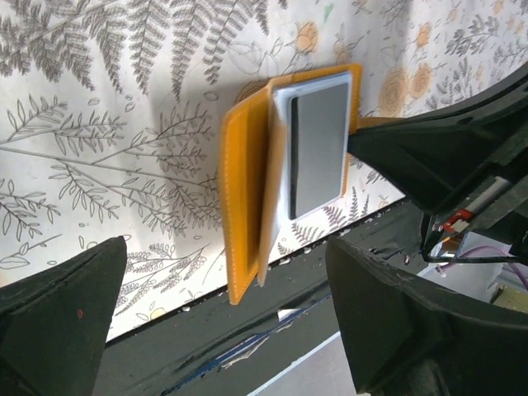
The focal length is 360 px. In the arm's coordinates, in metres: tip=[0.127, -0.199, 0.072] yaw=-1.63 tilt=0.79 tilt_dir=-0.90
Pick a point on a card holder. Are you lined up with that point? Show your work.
Card holder: pixel (249, 175)
Going straight down, the gripper lands at: (161, 201)
Offset right in the image ≈ 0.035 m
Offset up in the image ≈ 0.018 m
Image right, in the arm's axes = (cos(yaw), sin(yaw)) = (cos(-1.63), sin(-1.63)) = (-0.059, -0.998)
Image up, in the arm's axes = (-sin(yaw), cos(yaw)) = (0.998, -0.059)
Move = offset right * image right + offset up * image up = 0.035 * (-0.059, -0.998) + 0.018 * (0.998, -0.059) = (0.016, -0.036) m
Target = tip + move = (0.127, -0.199) + (0.016, -0.036) = (0.143, -0.235) m
Length of the move = sqrt(0.016^2 + (-0.036)^2) = 0.039 m
Lined up (within 0.02 m)? 0.039 >= 0.02, so no
